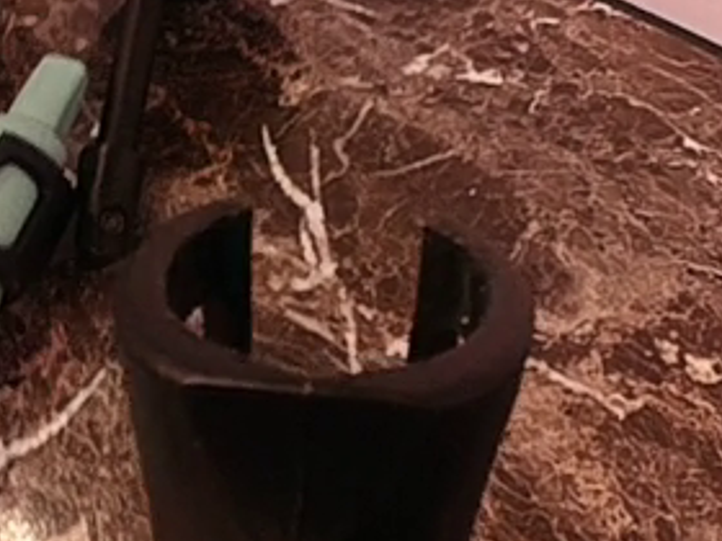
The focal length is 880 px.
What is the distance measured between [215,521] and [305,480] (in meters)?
0.012

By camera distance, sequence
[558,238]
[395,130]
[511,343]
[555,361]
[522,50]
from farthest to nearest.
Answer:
[522,50] → [395,130] → [558,238] → [555,361] → [511,343]

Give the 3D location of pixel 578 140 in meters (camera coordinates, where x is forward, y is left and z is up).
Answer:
(0.358, -0.091, 0.054)

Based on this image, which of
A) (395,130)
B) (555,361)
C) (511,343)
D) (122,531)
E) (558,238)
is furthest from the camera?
(395,130)

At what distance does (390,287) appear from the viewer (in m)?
0.312

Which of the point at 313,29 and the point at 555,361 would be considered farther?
the point at 313,29

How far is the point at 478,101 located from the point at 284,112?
82mm

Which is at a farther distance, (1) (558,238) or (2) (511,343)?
(1) (558,238)

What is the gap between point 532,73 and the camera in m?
0.381

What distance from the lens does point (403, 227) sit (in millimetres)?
328

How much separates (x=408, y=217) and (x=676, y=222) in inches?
4.21

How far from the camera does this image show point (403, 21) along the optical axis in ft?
1.303

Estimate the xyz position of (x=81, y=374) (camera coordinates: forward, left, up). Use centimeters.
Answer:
(28.7, 9.4, -3.5)

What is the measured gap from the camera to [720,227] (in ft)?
1.096

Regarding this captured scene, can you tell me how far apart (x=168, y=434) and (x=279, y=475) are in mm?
12

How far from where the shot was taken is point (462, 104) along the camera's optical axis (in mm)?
367

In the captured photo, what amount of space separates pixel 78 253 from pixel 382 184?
0.387 ft

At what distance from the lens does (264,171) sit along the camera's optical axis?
341 millimetres

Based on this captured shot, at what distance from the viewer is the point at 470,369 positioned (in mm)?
88

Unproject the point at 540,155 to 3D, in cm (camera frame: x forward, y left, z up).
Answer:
(35.1, -7.3, 4.6)

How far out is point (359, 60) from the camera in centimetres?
38.1

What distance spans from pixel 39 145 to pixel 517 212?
0.176 m

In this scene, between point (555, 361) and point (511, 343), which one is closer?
point (511, 343)
